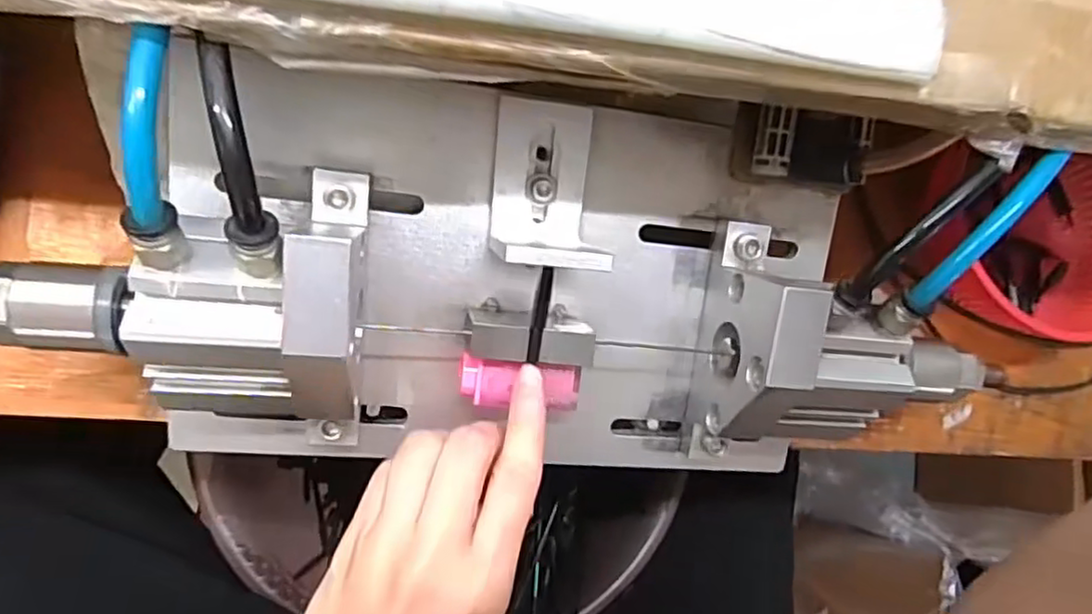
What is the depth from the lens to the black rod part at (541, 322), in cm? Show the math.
Edges: (548, 266), (531, 365)
Physical size across the view ≈ 3.9 cm
Apparent size = √((548 - 531)² + (365 - 266)²) = 100 px
Focal length ≈ 680 px
Depth = focal length · physical size / apparent size = 680 · 3.9 / 100 = 26.5 cm
